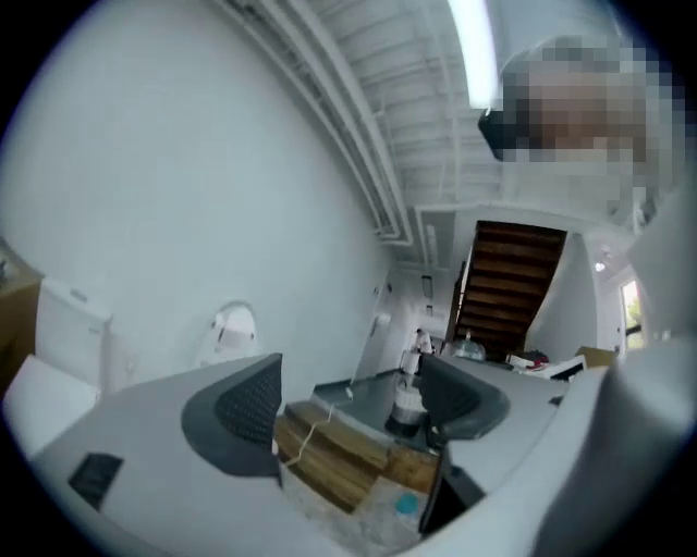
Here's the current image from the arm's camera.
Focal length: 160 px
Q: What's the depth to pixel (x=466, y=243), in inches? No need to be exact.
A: 78 in
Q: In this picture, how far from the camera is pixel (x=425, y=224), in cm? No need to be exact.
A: 200 cm
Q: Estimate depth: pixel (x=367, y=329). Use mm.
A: 2468 mm
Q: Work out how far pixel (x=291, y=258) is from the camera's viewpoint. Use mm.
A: 1205 mm
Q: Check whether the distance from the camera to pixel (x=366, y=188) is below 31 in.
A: no
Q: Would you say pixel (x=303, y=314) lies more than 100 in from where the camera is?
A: no
